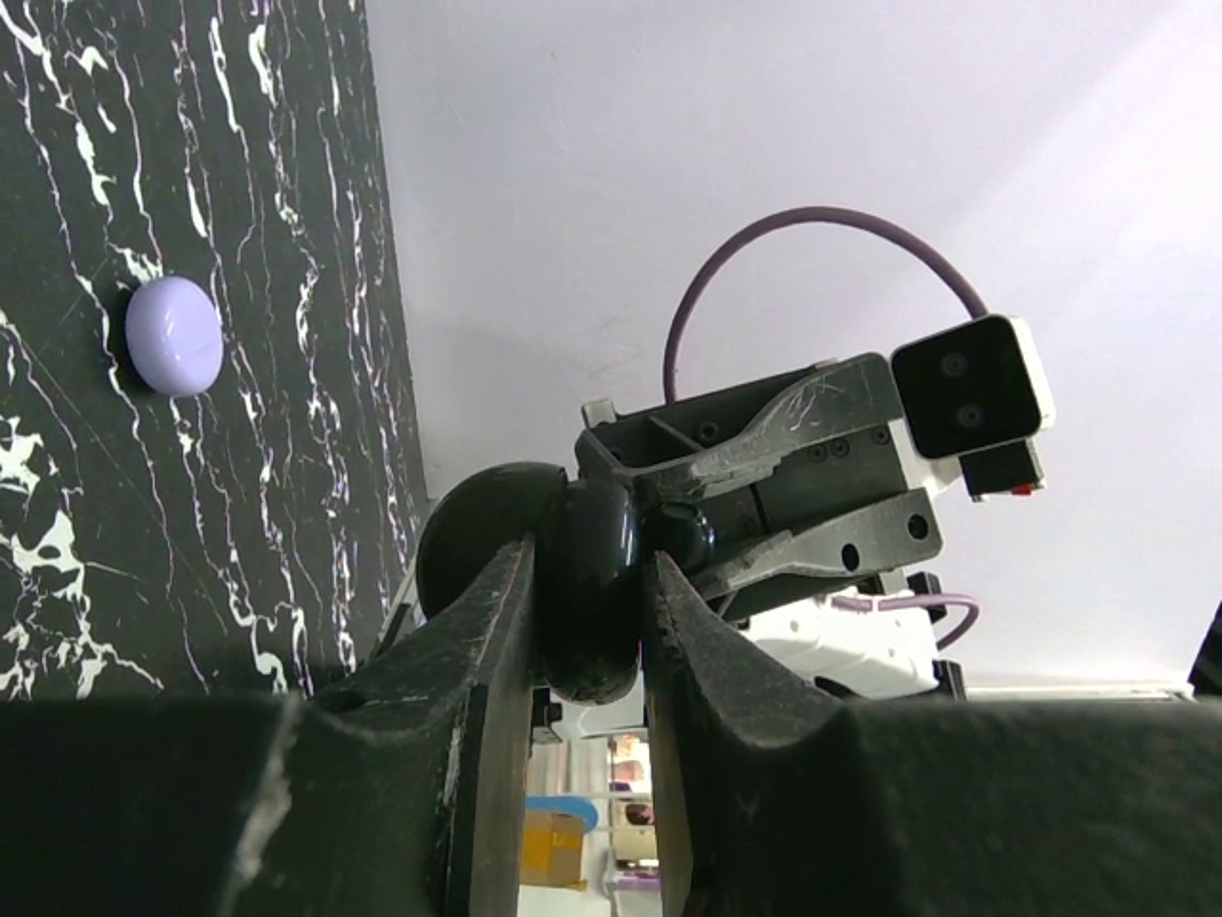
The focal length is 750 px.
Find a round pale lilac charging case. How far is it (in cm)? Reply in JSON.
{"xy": [176, 342], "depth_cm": 29.5}
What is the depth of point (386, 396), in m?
0.654
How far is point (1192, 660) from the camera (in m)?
0.886
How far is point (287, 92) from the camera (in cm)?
45.7
